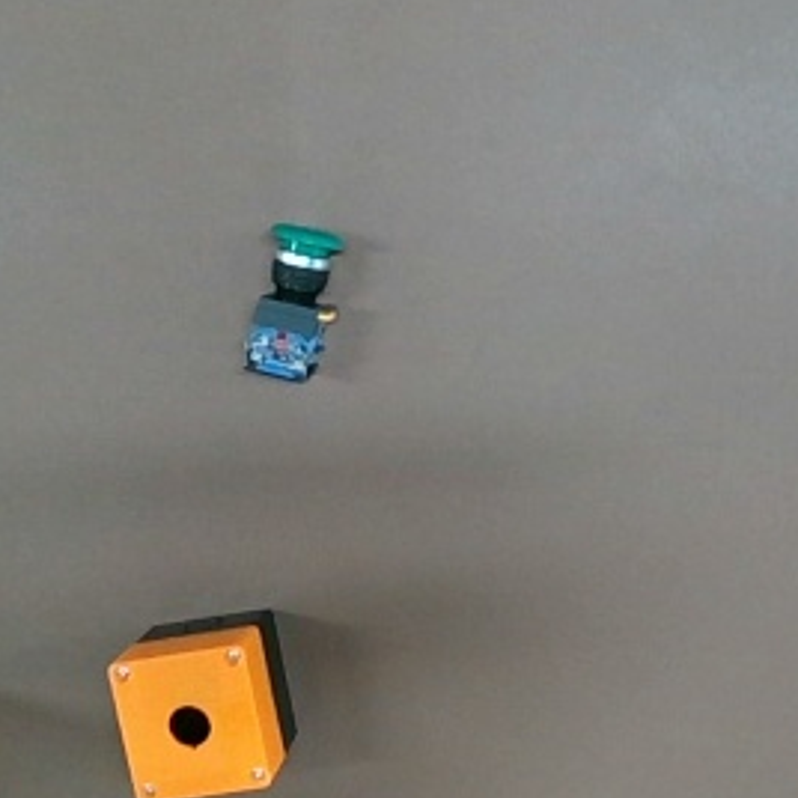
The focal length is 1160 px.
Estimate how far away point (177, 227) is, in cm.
62.1
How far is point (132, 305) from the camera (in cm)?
62.7
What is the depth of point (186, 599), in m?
0.648
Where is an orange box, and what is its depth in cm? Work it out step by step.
Pixel: (203, 710)
Opposite edges: (186, 623), (220, 793)
Span in the image = sqrt((220 - 186)**2 + (793 - 623)**2) = 173 px
True span ~ 9.1 cm
Distance = focal length * true span / span in the image = 1160 * 9.1 / 173 = 61.0 cm
